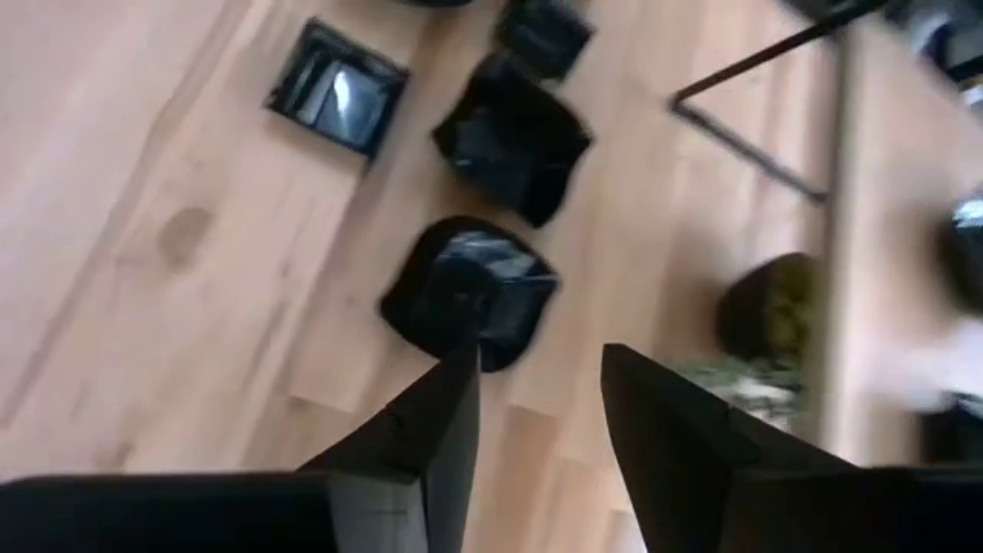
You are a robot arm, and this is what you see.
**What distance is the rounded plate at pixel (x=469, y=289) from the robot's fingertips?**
The gap is 17.1 cm.

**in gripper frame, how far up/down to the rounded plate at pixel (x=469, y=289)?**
Move the gripper 4.8 cm down.

